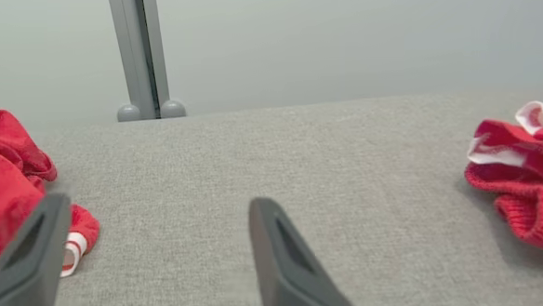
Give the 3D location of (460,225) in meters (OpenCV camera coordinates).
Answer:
(0.102, 0.041, 0.276)

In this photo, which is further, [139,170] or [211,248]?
[139,170]

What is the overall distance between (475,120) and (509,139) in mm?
115

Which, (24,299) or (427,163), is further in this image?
(427,163)

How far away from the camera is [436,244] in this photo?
26.2 cm

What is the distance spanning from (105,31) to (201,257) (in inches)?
19.21

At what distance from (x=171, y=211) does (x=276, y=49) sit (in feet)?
1.433

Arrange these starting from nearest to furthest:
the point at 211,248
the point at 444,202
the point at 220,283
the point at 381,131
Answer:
the point at 220,283, the point at 211,248, the point at 444,202, the point at 381,131

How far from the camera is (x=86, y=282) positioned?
8.96 inches

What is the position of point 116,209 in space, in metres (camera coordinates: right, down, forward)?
(-0.099, 0.036, 0.281)

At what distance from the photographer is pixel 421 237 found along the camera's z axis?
26.6 cm

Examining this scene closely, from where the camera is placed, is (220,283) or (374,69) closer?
(220,283)

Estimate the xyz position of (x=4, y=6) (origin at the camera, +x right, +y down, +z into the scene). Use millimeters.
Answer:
(-372, -210, 588)

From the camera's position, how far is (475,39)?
0.698 metres

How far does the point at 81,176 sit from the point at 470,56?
586 millimetres

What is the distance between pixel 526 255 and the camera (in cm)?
25.7

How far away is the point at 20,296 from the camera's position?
0.069 m

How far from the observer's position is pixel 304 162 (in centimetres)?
33.3

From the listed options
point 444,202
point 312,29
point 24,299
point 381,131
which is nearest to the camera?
point 24,299

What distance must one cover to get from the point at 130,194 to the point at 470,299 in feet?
0.659

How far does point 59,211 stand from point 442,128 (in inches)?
13.14

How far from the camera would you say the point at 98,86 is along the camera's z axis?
2.193ft

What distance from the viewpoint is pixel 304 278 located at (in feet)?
0.278
